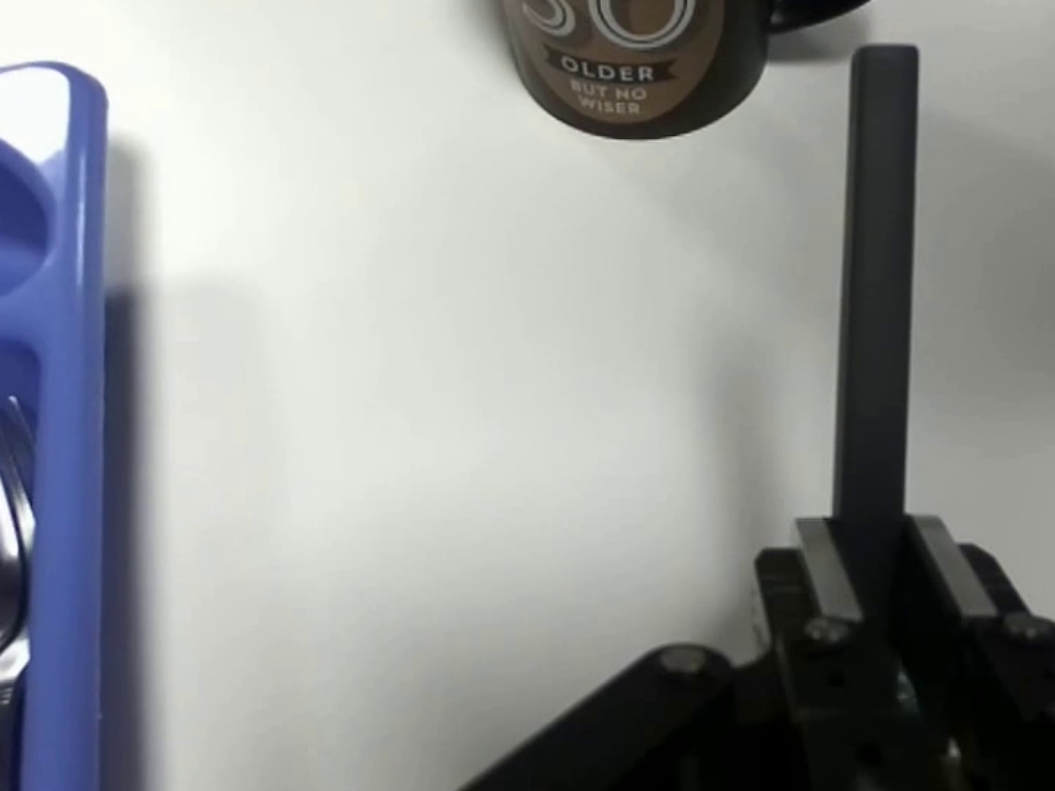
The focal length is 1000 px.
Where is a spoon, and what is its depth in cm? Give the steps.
Pixel: (876, 271)
Edges: (868, 519), (887, 46)
Size in pixels = √((887 − 868)² + (519 − 46)²) = 473 px
Real size ≈ 7.8 cm
Depth = focal length × real size ÷ size in pixels = 1000 × 7.8 ÷ 473 = 16.5 cm
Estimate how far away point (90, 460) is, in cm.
23.0
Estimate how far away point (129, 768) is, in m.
0.242
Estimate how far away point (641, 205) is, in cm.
31.7
